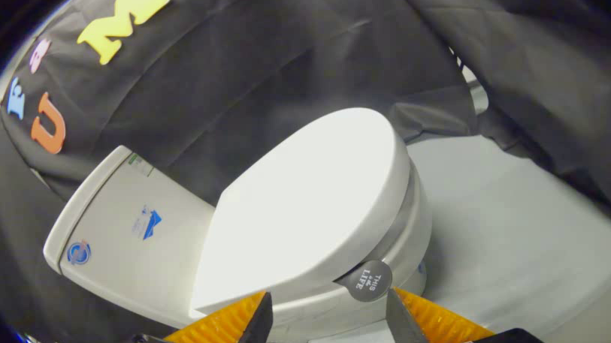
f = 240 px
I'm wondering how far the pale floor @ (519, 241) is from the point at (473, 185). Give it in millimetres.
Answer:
252 millimetres.
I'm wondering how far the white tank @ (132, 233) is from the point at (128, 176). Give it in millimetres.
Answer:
161 millimetres.
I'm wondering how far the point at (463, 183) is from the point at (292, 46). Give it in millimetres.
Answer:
793 millimetres.
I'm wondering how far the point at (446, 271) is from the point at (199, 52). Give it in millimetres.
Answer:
1111 millimetres.
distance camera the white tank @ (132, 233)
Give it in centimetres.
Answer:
39.5 centimetres.
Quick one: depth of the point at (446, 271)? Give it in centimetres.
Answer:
44.5 centimetres.
